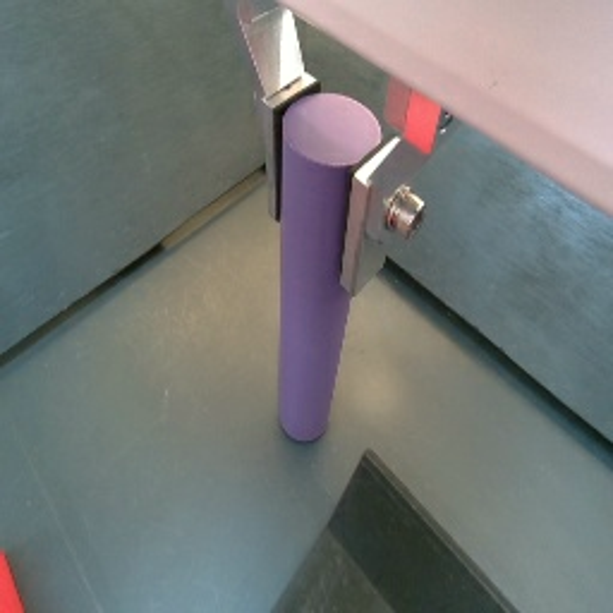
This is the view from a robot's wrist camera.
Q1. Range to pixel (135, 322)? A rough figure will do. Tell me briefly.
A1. Pixel (135, 322) sits about 270 mm away.

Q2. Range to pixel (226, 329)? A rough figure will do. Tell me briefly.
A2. Pixel (226, 329) sits about 269 mm away.

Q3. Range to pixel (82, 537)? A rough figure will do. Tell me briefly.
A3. Pixel (82, 537) sits about 200 mm away.

